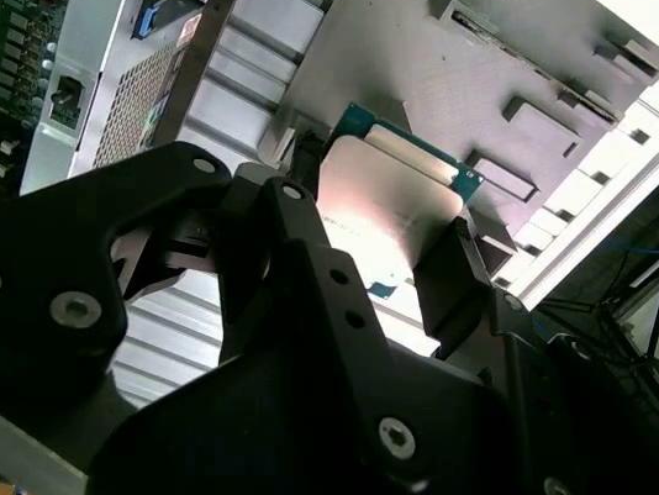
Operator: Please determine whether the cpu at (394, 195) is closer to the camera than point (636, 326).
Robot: Yes.
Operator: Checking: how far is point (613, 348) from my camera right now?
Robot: Depth: 128.6 cm.
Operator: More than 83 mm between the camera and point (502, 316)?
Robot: Yes.
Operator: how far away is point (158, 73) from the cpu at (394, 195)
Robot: It comes to 18.7 cm.
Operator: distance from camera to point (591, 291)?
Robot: About 144.2 cm.
